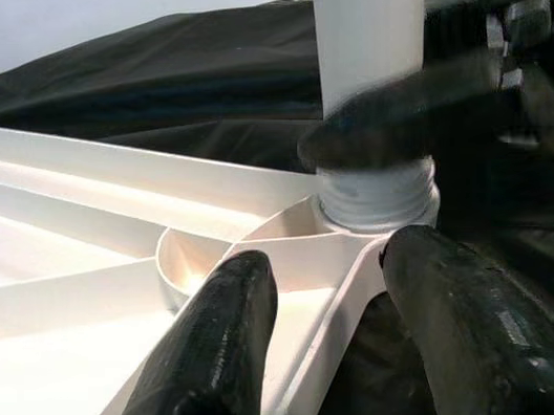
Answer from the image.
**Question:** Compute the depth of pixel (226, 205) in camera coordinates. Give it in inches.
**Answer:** 8.9

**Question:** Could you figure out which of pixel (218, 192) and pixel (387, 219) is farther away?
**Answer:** pixel (218, 192)

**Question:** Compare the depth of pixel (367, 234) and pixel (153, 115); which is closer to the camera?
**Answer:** pixel (367, 234)

